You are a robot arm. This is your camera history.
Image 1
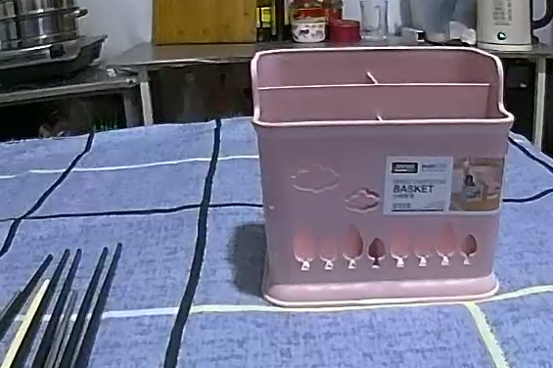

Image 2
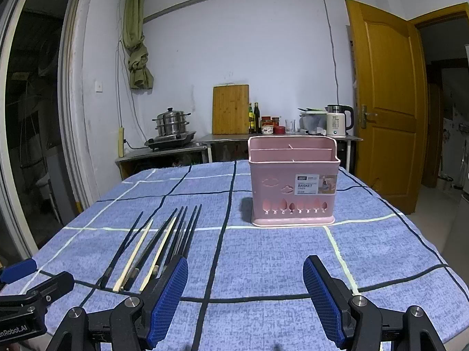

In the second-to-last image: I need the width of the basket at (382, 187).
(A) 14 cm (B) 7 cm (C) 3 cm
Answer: A
